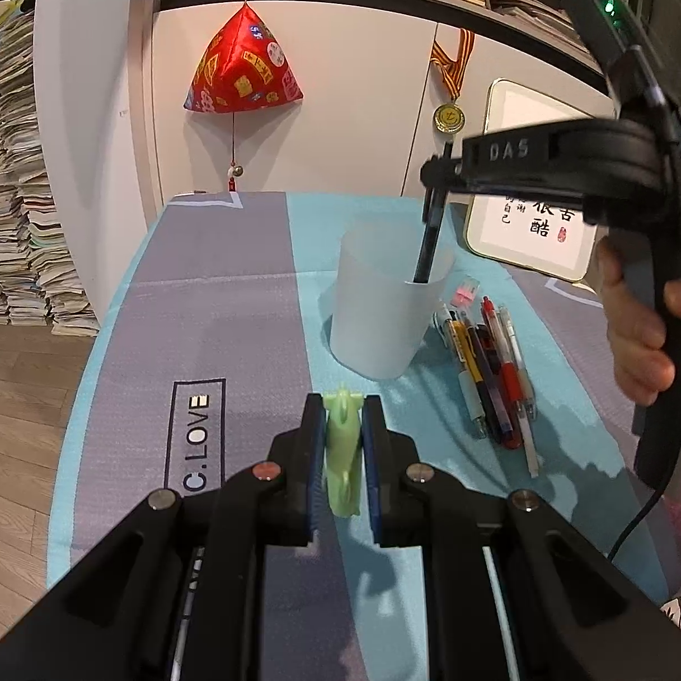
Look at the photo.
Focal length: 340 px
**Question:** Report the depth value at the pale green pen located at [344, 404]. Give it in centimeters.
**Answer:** The depth is 11.9 centimeters.

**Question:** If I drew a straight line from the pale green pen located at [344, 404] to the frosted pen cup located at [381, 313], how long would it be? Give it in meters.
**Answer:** It's about 0.095 meters.

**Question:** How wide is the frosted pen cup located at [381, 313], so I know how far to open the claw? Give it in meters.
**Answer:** Best guess: 0.063 meters.

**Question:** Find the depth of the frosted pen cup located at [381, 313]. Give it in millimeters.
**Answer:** Somewhere near 205 millimeters.

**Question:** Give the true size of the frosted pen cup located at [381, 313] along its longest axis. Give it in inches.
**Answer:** close to 4.5 inches

